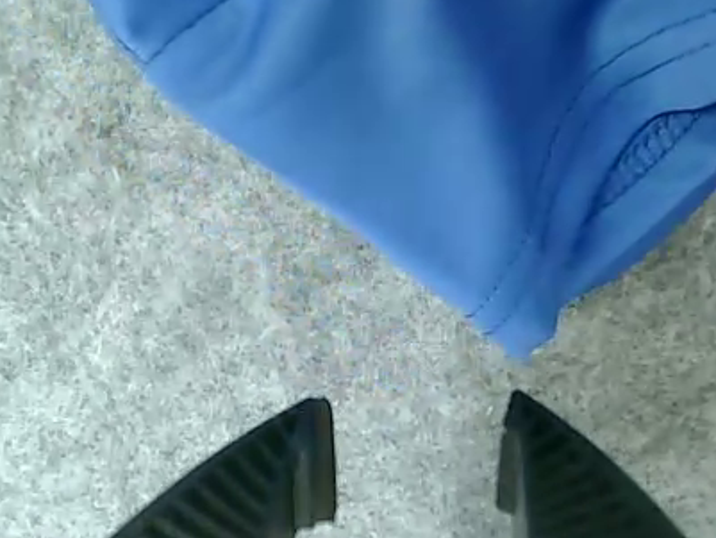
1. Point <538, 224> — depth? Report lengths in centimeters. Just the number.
17.1
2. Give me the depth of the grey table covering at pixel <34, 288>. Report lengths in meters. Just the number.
0.206
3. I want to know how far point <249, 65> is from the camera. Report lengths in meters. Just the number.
0.161
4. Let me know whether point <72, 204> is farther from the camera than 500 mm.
nope
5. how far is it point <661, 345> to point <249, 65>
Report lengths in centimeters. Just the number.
12.7
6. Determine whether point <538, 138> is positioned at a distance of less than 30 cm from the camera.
yep
